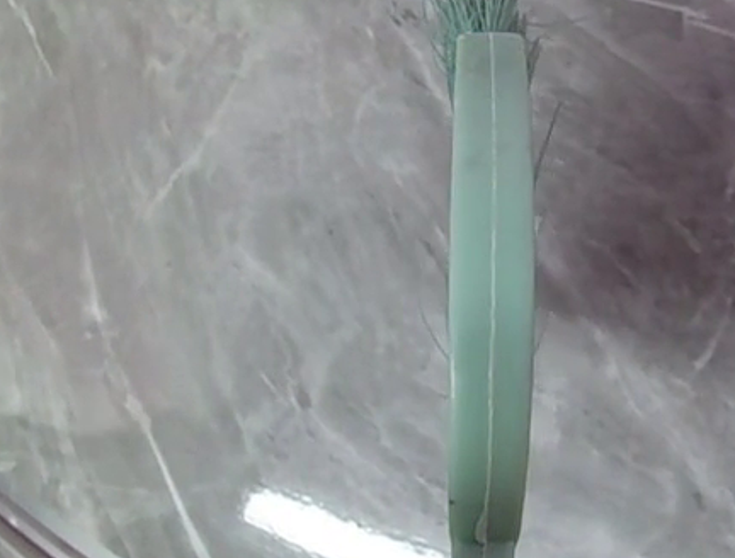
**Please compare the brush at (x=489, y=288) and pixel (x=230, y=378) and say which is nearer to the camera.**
brush at (x=489, y=288)

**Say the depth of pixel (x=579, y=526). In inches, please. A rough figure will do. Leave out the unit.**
9

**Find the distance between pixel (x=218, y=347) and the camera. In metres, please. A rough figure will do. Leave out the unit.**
0.31

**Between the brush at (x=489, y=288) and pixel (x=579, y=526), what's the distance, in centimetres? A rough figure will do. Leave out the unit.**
19

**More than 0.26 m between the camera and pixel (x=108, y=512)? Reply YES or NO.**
YES

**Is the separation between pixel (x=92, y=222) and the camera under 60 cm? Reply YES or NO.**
YES

